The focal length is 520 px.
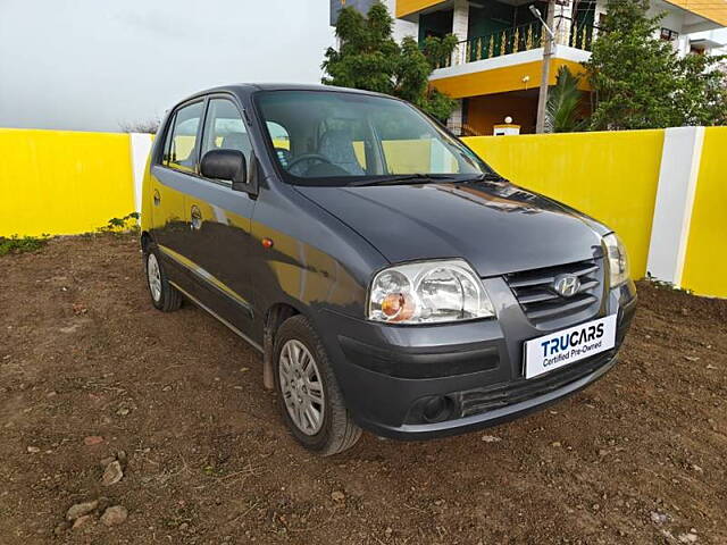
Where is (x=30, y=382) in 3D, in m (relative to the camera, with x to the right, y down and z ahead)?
(-1.94, 0.64, 3.02)

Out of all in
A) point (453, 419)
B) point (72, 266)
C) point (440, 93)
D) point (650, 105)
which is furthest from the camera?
point (440, 93)

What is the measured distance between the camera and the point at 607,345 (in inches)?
86.2

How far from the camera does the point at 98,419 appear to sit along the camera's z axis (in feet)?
8.59

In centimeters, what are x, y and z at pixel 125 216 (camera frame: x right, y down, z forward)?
(-356, -84, 774)

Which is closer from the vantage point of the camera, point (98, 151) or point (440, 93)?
point (98, 151)

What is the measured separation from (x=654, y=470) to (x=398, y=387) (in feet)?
4.23

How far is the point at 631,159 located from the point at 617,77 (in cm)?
1131

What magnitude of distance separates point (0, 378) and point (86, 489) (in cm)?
145

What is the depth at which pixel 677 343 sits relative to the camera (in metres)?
3.61

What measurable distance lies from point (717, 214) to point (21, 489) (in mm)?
4931

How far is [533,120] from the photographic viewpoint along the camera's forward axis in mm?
20453

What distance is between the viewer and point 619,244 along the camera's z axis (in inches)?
96.4

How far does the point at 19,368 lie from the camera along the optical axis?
3207mm

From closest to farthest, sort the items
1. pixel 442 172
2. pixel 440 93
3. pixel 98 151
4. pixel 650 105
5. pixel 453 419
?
1. pixel 453 419
2. pixel 442 172
3. pixel 98 151
4. pixel 650 105
5. pixel 440 93

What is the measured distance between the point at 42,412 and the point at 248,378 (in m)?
1.06

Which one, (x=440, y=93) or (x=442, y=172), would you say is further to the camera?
(x=440, y=93)

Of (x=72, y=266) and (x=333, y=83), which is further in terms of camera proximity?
(x=333, y=83)

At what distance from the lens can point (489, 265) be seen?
1878 millimetres

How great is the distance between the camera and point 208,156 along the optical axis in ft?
8.40

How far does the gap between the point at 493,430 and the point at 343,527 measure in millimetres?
965

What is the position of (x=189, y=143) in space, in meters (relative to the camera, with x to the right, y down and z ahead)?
(-1.18, -0.87, 3.51)

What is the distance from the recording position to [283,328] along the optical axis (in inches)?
88.7
